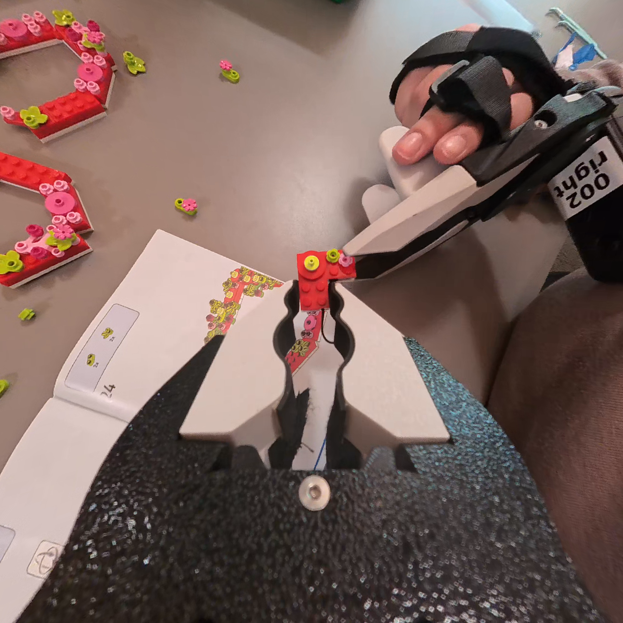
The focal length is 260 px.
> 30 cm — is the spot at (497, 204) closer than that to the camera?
Yes.
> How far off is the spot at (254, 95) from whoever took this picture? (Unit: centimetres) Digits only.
23.1
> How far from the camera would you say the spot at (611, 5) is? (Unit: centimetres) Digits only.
44.4
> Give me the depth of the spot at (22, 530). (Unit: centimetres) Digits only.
13.9
